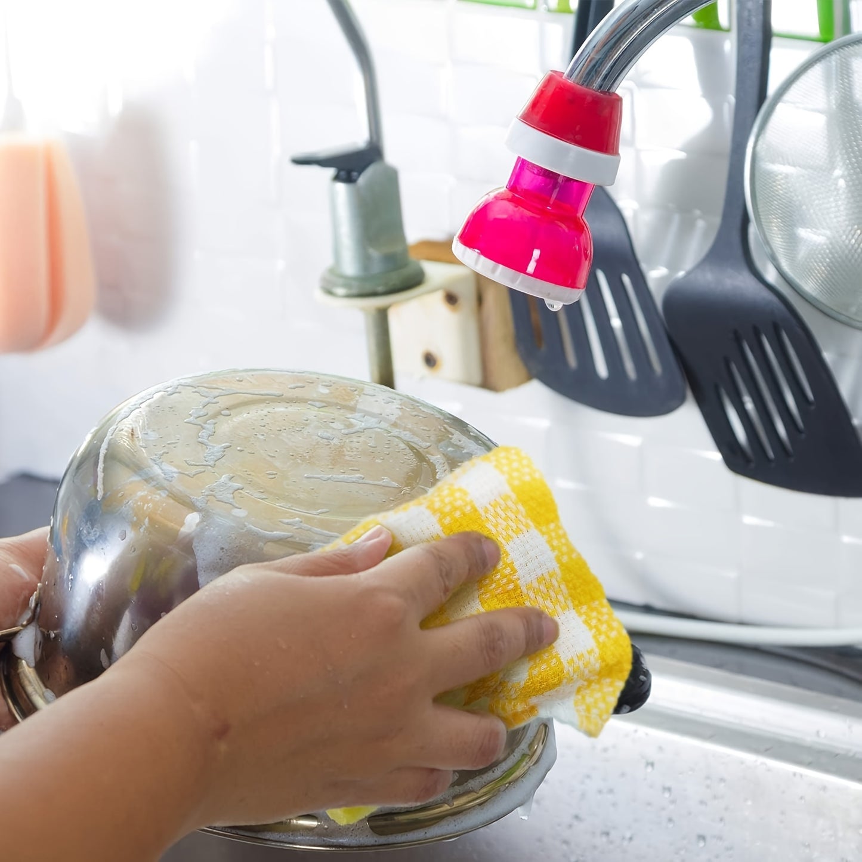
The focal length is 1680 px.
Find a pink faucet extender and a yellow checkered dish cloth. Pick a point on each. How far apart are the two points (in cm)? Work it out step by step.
Pink faucet extender: pixel (547, 194), depth ≈ 67.6 cm
Yellow checkered dish cloth: pixel (521, 582), depth ≈ 68.3 cm
Gap in the image plane ≈ 15.7 cm
Depth gap = 68.3 − 67.6 = 0.7 cm
Total distance = √(gap in the image plane² + depth gap²) = √(15.7² + 0.7²) = 15.7 cm
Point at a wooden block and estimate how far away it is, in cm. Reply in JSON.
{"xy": [490, 323], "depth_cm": 100.1}
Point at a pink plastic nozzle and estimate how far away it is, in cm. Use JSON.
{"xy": [532, 234], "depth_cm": 67.4}
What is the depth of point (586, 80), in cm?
65.8
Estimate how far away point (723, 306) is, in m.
0.90
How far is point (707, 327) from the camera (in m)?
0.91
